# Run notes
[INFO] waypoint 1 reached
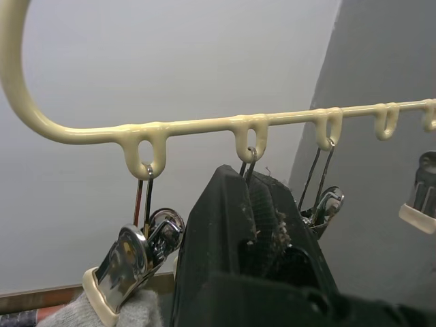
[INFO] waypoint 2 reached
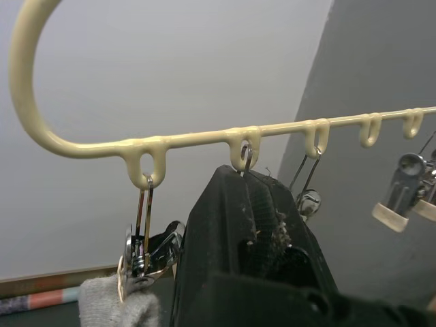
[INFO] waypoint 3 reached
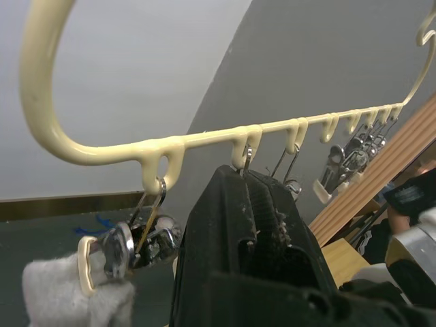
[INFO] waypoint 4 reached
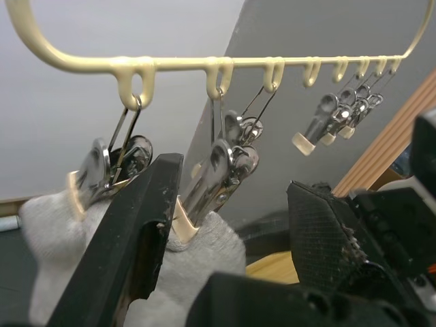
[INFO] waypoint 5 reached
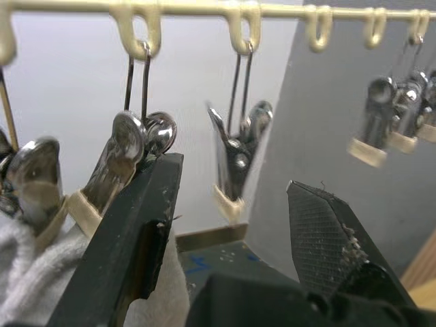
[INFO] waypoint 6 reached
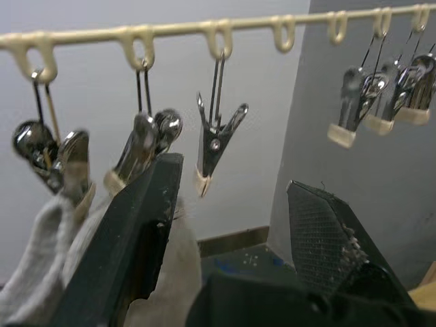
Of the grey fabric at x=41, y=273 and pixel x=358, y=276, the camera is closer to pixel x=358, y=276.
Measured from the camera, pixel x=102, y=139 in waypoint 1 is 9.4 centimetres away.
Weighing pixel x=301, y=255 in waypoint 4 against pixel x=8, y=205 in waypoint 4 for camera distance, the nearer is pixel x=301, y=255 in waypoint 4.
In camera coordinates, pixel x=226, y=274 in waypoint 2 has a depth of 5.7 centimetres.
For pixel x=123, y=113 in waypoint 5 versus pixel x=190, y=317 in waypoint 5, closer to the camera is pixel x=190, y=317 in waypoint 5.
